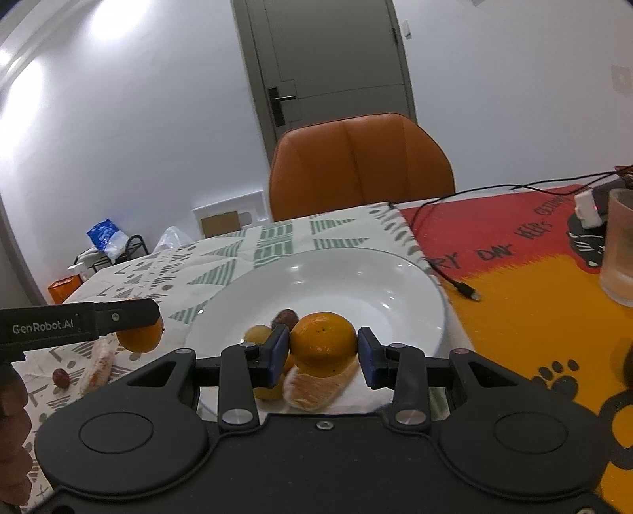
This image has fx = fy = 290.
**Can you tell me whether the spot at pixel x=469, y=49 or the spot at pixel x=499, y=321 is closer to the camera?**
spot at pixel x=499, y=321

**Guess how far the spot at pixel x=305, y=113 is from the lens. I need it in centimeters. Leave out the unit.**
150.4

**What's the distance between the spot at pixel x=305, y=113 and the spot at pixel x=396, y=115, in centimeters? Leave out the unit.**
92.6

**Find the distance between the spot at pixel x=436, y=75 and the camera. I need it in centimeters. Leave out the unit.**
111.6

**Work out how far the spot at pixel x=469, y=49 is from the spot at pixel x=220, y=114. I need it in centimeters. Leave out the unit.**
132.6

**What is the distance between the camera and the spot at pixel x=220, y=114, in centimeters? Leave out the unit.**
147.0

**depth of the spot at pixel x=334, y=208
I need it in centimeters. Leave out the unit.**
74.9

